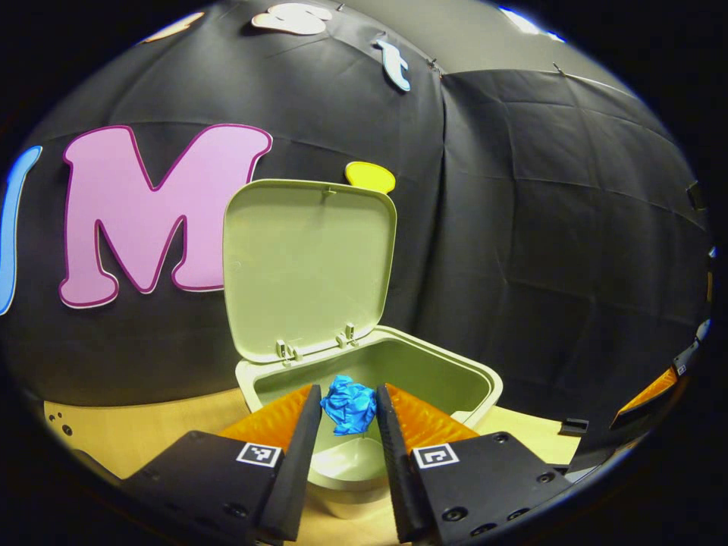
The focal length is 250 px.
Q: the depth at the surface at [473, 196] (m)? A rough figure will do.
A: 0.78 metres
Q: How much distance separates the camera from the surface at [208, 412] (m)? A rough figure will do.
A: 0.34 metres
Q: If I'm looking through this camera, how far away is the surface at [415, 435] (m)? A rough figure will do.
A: 0.08 metres
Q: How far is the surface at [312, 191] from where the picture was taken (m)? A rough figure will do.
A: 0.20 metres
